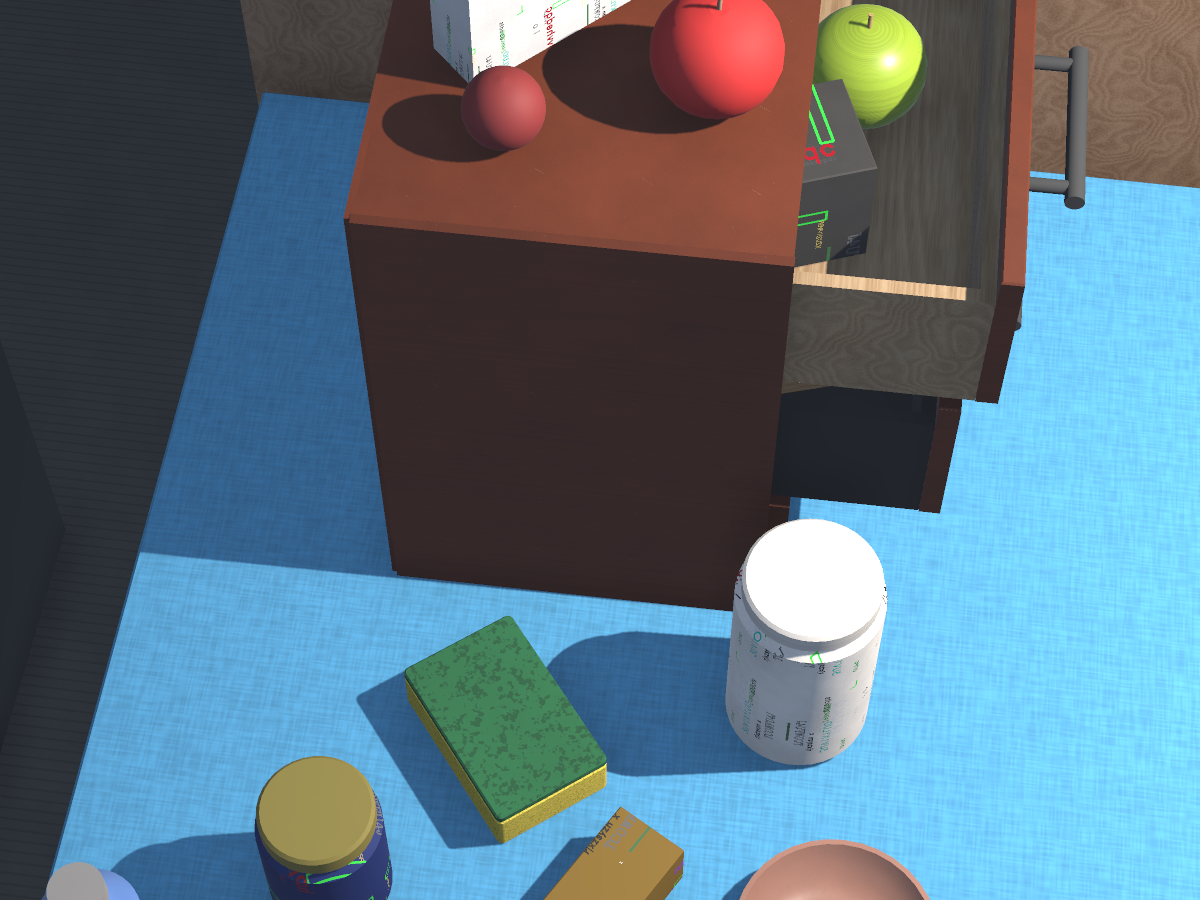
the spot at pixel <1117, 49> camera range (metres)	1.64
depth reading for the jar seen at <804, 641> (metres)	1.36
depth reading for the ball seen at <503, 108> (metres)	1.25
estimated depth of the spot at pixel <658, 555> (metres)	1.49
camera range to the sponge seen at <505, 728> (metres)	1.46
